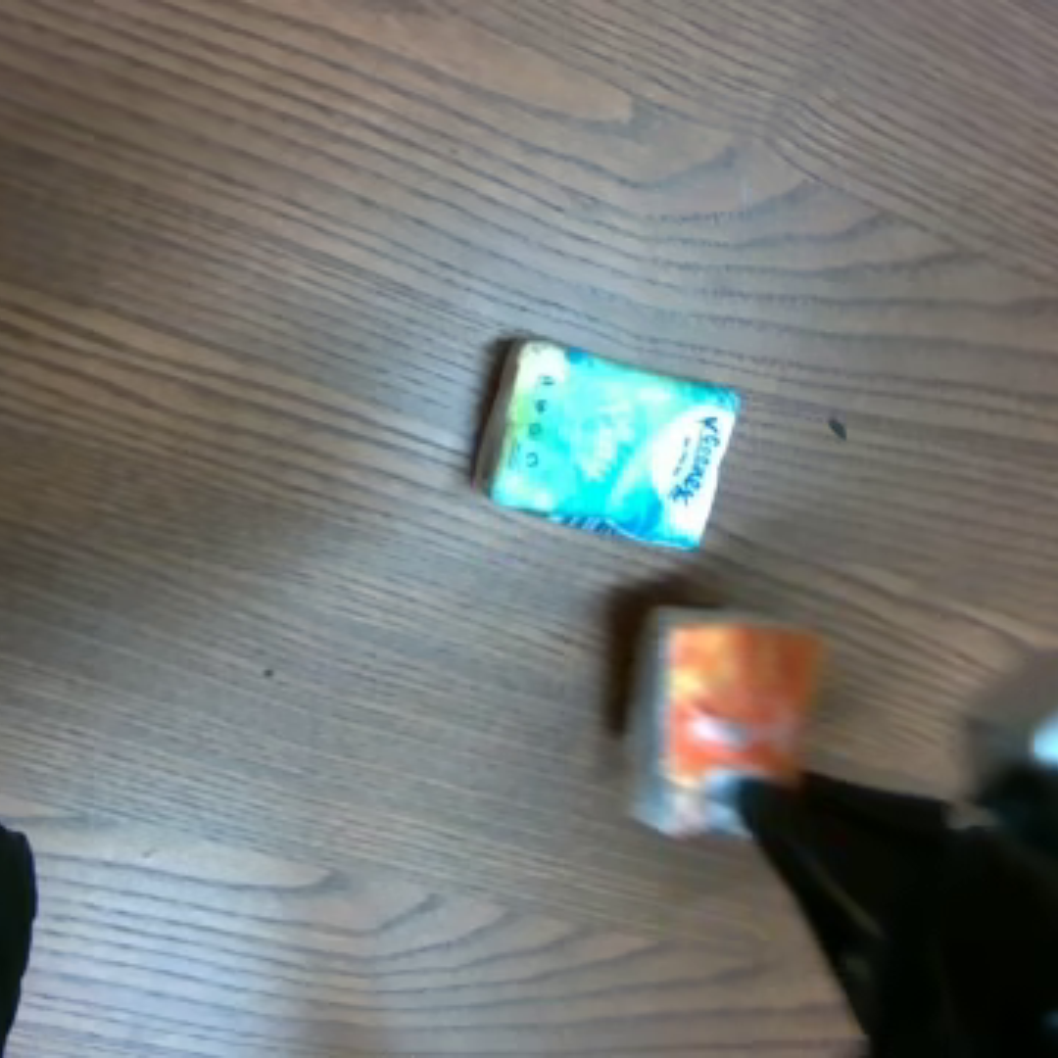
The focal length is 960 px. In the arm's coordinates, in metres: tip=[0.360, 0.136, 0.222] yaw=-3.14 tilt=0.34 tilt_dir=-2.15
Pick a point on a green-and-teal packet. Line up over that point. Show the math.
Green-and-teal packet: pixel (603, 436)
Spot straight below the gripper: (338, 516)
Gap right in the picture ≈ 0.080 m
Gap up in the picture ≈ 0.029 m
Picture right, in the arm's axes = (cos(yaw), sin(yaw)) = (cos(-3.14), sin(-3.14)) = (-1.000, -0.002)
Picture up, in the arm's axes = (-sin(yaw), cos(yaw)) = (0.002, -1.000)
Move = gap right × picture right + gap up × picture up = 0.080 × (-1.000, -0.002) + 0.029 × (0.002, -1.000) = (-0.080, -0.029) m
Target = tip + move = (0.360, 0.136) + (-0.080, -0.029) = (0.280, 0.107) m
Distance to move = √((-0.080)² + (-0.029)²) = 0.085 m
Already lined up (within 0.02 m)? 0.085 ≥ 0.02, so no
